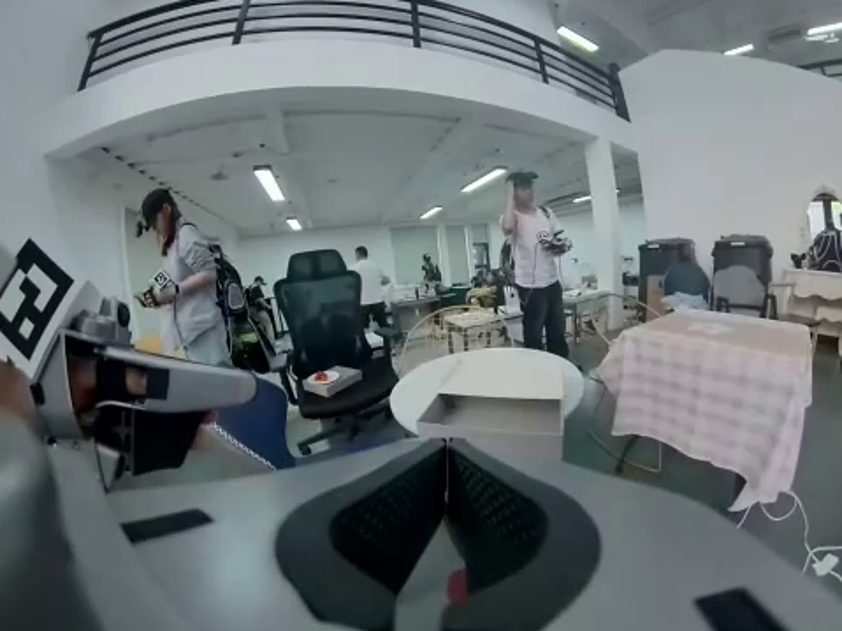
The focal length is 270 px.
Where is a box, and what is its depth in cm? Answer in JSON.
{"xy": [508, 408], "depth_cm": 49.7}
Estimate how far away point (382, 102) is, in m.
1.75
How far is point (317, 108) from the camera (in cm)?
193.7
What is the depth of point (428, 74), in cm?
167.5
